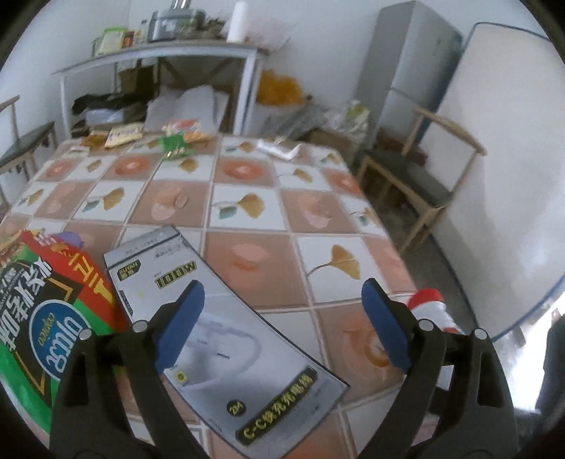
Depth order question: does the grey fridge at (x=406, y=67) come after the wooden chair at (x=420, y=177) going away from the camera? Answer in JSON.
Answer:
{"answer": true}
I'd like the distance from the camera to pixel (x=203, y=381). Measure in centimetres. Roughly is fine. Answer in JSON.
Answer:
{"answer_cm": 10}
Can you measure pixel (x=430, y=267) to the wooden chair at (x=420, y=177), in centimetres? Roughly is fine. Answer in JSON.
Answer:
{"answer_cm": 55}
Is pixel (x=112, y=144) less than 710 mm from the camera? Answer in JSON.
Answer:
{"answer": true}
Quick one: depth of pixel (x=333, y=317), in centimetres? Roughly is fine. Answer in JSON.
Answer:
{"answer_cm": 18}
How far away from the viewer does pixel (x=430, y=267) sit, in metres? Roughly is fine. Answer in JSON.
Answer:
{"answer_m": 1.02}
